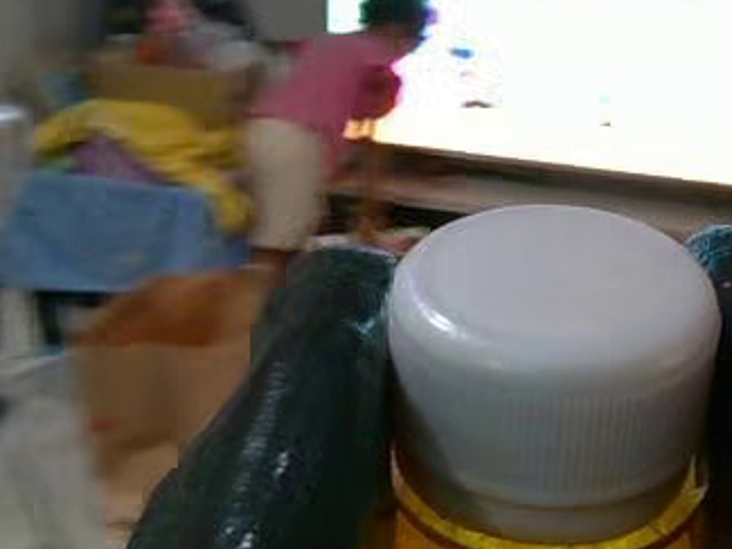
Depth order question: does the spot at pixel <345, 275> come after the spot at pixel <325, 475> going away from the camera? Answer: yes
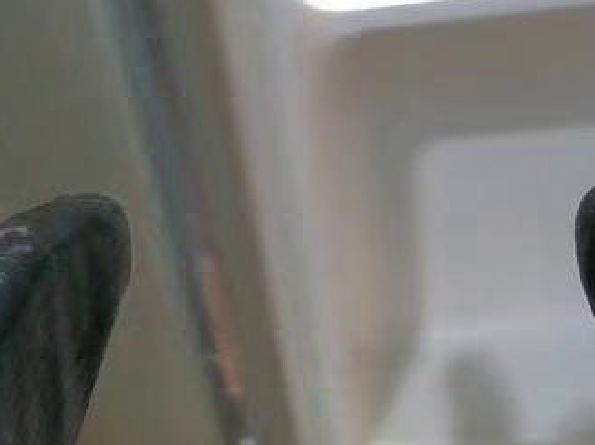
Depth order question: does the spot at pixel <325, 269> come after the spot at pixel <39, 329> going away from the camera? Answer: yes
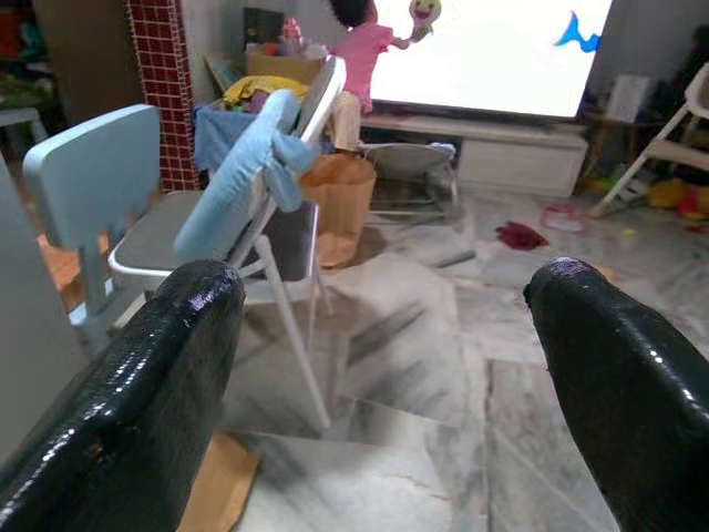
Depth order question: does the spot at pixel <255, 176> come after the spot at pixel <628, 335> going away from the camera? Answer: yes
